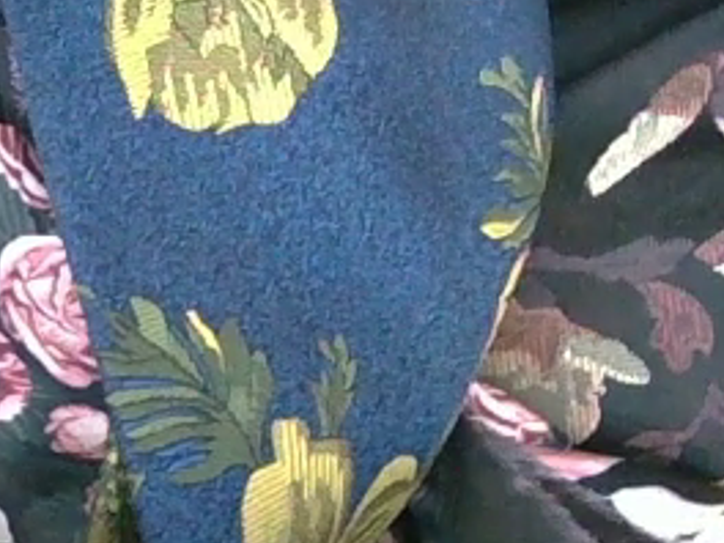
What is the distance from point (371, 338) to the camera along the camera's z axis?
0.404 ft

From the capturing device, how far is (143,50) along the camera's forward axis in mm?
120

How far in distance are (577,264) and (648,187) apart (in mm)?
13

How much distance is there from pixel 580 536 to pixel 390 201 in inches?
1.54

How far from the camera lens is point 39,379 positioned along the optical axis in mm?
155

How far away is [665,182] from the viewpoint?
0.15 meters

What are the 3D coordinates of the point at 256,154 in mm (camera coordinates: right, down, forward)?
(-11, -12, 121)

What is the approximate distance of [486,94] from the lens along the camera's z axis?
0.13 meters

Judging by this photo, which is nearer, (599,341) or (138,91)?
(138,91)

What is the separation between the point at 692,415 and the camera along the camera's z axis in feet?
0.53

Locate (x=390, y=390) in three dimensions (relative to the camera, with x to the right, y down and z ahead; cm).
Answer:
(0.3, 1.2, 12.4)

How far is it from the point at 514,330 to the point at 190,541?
0.06 meters

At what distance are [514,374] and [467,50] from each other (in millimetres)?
47

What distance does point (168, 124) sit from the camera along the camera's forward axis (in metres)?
0.12

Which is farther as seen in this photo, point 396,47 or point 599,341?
point 599,341

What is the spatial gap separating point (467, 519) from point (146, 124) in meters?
0.06

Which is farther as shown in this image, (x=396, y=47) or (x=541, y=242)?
(x=541, y=242)

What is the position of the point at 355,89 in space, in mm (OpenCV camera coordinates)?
(-1, -19, 125)

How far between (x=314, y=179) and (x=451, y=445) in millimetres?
47

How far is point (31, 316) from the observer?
0.15m

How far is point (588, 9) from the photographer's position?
14.9cm
